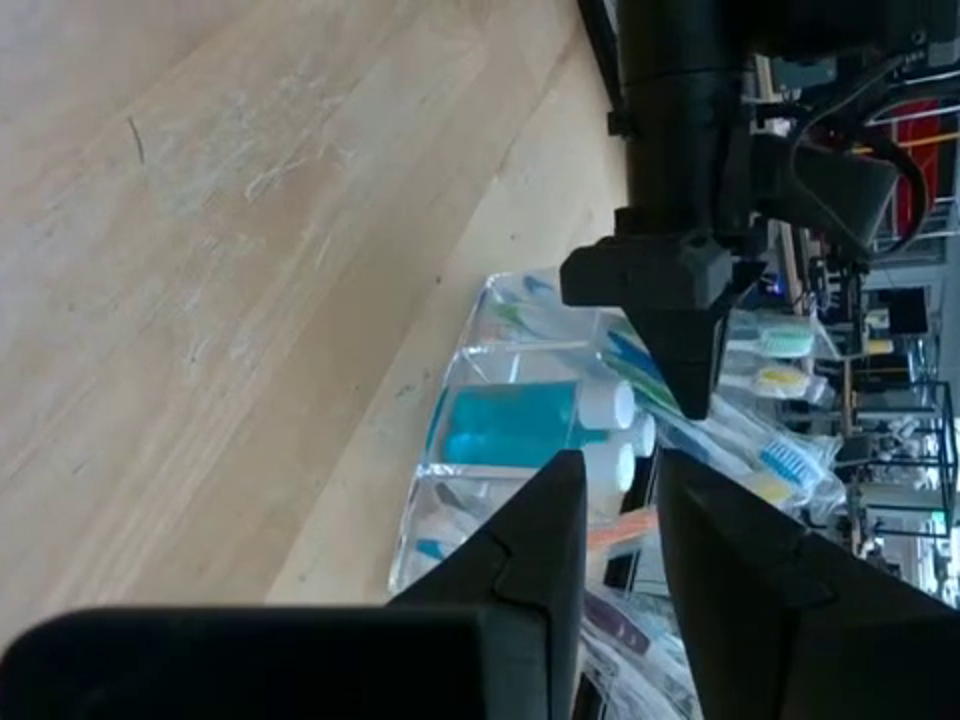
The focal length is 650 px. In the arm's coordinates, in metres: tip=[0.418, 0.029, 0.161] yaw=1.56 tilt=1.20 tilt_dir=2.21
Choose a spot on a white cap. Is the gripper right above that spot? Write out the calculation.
White cap: pixel (605, 397)
Where the gripper would land: (70, 487)
Error right in the picture ≈ 0.164 m
Error up in the picture ≈ 0.046 m
Picture right, in the arm's axes = (cos(yaw), sin(yaw)) = (cos(1.56), sin(1.56)) = (0.011, 1.000)
Picture up, in the arm's axes = (-sin(yaw), cos(yaw)) = (-1.000, 0.011)
Move = error right × picture right + error up × picture up = 0.164 × (0.011, 1.000) + 0.046 × (-1.000, 0.011) = (-0.044, 0.165) m
Goal = tip + move = (0.418, 0.029) + (-0.044, 0.165) = (0.374, 0.194) m
Distance to move = √((-0.044)² + 0.165²) = 0.171 m
Lined up (within 0.02 m)? 0.171 ≥ 0.02, so no
